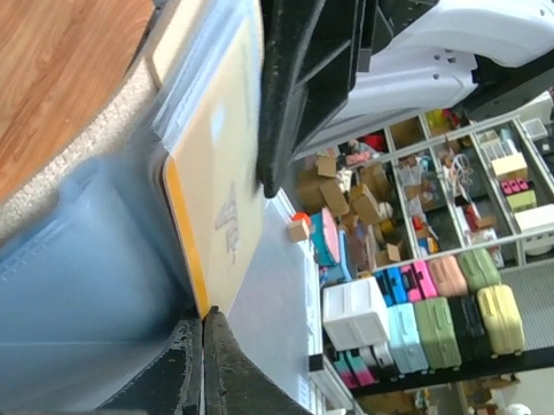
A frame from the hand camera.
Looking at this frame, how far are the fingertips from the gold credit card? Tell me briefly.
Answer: About 3.7 centimeters straight-line.
